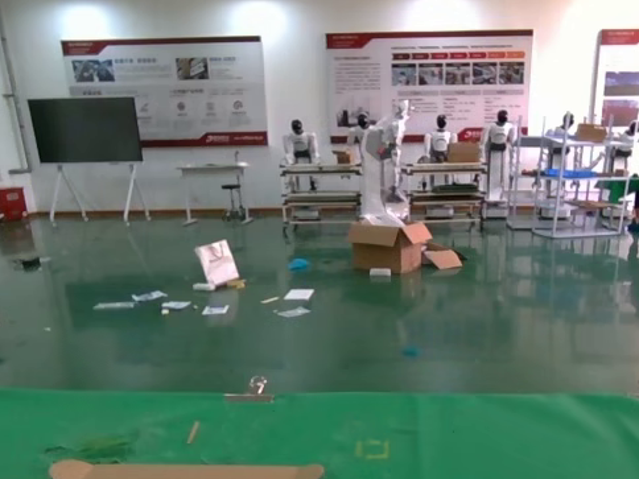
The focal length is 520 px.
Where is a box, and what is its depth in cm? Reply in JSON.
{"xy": [380, 246], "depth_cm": 436.0}
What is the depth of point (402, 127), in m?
5.617
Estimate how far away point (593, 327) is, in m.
3.361
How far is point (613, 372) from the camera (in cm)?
273.8
